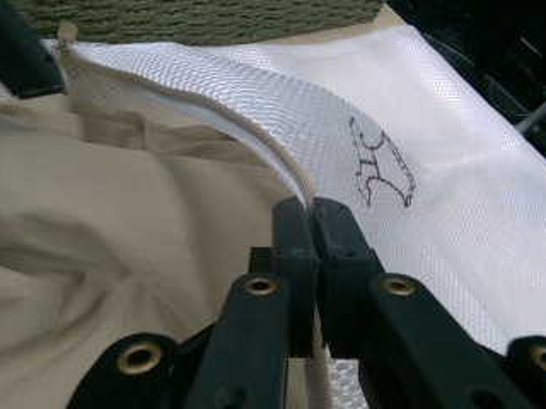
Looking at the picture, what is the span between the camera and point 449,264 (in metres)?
0.274

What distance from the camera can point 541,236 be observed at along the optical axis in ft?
1.032

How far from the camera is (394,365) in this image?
0.191 ft

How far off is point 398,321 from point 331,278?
0.019 metres

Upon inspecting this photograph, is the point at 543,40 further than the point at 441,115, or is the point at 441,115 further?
the point at 543,40

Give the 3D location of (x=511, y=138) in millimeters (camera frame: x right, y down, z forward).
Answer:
(240, -66, 370)

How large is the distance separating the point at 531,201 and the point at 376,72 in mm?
189

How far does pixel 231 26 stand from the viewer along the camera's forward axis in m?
0.318

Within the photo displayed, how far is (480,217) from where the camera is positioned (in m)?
0.304

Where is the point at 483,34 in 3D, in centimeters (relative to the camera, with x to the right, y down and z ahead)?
(94.7, -76.3, 164.8)

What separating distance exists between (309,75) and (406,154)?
0.114m

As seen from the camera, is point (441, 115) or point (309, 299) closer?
point (309, 299)

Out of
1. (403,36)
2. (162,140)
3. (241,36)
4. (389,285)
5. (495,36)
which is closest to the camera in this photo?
(389,285)

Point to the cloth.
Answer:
(86, 222)

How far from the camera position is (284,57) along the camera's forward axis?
1.143 ft

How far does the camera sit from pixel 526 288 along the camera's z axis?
0.285 m

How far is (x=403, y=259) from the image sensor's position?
26.2cm

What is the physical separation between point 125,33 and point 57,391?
9.07 inches
